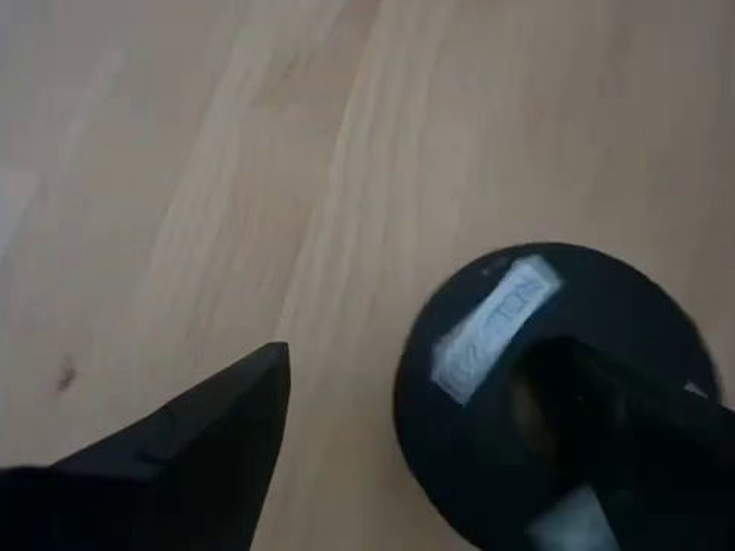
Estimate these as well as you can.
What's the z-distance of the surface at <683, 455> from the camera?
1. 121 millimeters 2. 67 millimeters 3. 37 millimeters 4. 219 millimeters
2

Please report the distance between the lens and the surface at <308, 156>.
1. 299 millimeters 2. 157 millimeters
2

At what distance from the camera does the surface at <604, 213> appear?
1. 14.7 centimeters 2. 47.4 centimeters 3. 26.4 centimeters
1

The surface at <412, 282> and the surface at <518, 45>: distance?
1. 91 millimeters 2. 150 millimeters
1

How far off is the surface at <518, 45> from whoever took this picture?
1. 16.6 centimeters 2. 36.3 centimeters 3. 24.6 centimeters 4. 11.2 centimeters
1

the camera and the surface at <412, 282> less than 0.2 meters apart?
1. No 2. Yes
2

